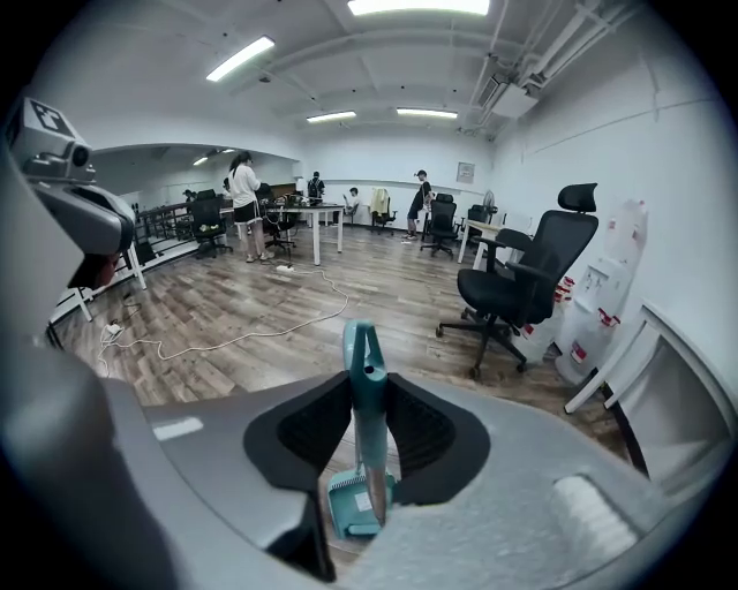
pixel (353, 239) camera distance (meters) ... 3.63
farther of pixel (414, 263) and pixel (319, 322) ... pixel (414, 263)
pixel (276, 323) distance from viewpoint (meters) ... 1.18
